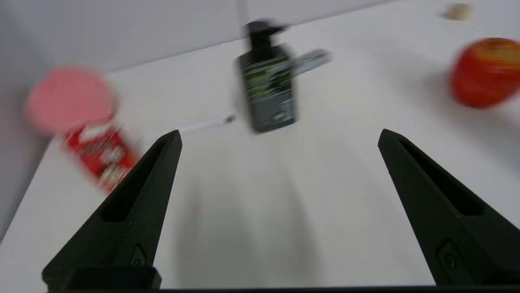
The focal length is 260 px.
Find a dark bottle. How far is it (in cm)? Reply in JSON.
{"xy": [264, 63], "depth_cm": 28.5}
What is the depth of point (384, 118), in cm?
34.5
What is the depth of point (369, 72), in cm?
42.3
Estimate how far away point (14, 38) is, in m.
0.44
